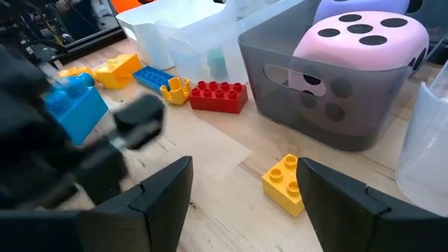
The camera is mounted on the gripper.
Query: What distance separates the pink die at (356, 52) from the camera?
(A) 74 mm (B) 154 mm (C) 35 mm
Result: B
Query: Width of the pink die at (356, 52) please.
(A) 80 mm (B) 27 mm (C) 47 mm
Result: A
